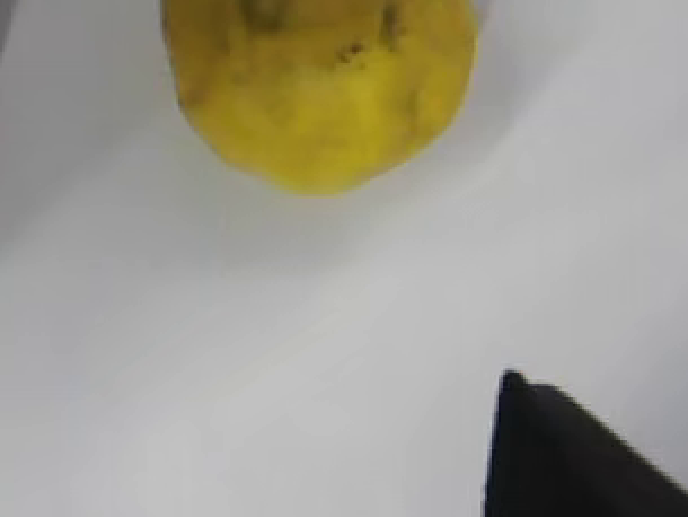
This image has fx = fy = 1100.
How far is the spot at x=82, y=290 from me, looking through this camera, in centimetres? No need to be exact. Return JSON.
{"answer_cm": 29}
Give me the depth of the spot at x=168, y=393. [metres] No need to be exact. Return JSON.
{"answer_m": 0.29}
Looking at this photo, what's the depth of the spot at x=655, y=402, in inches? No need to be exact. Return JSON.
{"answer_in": 12}
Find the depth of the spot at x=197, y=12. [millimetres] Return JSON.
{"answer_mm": 236}
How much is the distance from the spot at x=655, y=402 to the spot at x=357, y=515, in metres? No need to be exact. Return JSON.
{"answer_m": 0.08}
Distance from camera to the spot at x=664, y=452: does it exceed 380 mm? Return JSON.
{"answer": false}
